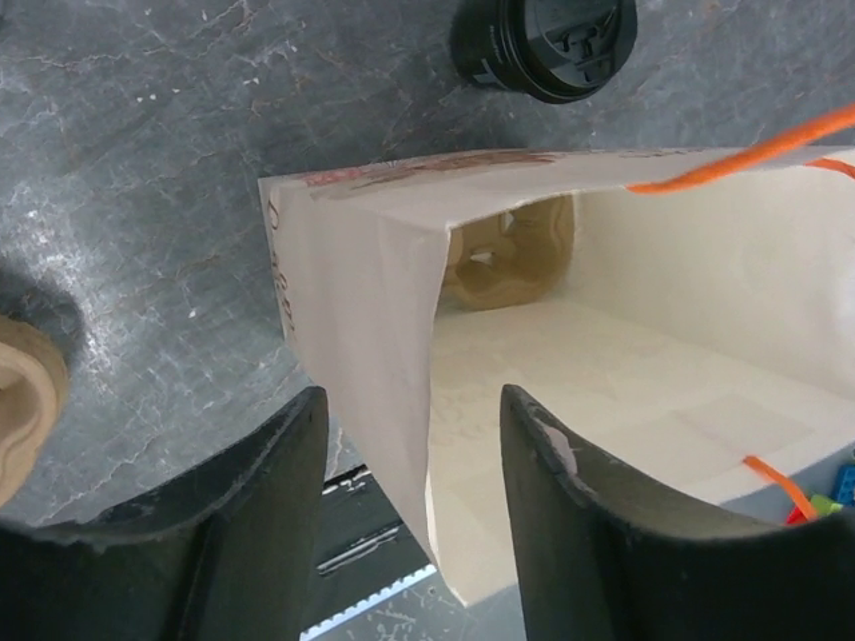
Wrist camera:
[request] My fingers vs the cream paper bag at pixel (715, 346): how far apart, left to right? Round it.
[reply] I'd say 17 cm to the right.
[request] How far ahead, along the approach direction, is the black lid at pixel (581, 32) from the gripper fingers? Round it.
[reply] 25 cm ahead.
[request] left or right to line up w/ the black cup at pixel (541, 47)?
[reply] It's right for the black cup at pixel (541, 47).
[request] Measured only along the gripper's pointing direction, how far away from the fingertips is the cream paper bag? Round it.
[reply] 11 cm or so.
[request] Should you shift left or right to be lined up with the black lid at pixel (581, 32)?
[reply] My answer: right.
[request] Measured only along the gripper's pointing direction, how far away from the fingertips is the black cup at pixel (541, 47)? Round it.
[reply] The black cup at pixel (541, 47) is 23 cm ahead.
